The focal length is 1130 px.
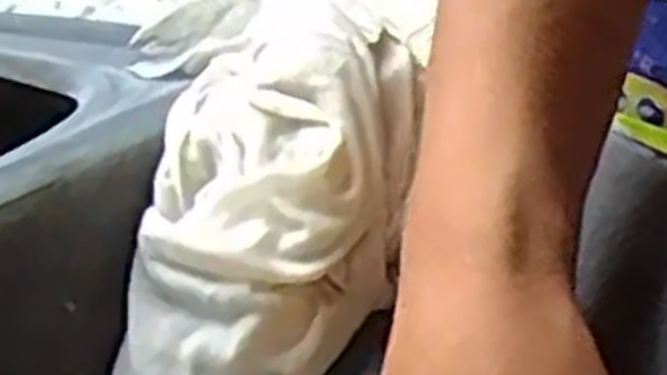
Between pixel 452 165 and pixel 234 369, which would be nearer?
pixel 452 165

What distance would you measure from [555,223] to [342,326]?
95mm

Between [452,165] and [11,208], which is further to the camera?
[11,208]

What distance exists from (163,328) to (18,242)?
0.164 feet

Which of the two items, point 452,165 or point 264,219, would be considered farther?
point 264,219

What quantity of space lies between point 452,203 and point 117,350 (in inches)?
5.18

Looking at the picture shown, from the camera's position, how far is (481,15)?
0.282 metres

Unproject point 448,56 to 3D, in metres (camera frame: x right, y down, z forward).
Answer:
(0.029, -0.033, 0.284)

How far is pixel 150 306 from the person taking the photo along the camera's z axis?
341mm

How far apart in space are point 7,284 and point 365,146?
10.8 centimetres

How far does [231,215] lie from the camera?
12.81 inches

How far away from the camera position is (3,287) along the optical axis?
31.6 centimetres

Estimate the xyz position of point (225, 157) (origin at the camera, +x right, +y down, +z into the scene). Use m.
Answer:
(-0.033, -0.009, 0.347)

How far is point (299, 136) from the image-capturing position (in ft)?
1.079

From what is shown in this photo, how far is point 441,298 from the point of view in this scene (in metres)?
0.251

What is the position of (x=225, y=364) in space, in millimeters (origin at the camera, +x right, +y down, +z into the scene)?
(-31, 51, 325)

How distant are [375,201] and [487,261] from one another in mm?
83

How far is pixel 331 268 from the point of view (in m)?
0.325

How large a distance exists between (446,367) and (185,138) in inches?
5.66

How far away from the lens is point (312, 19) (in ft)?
4.950

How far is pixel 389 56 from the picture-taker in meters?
0.351
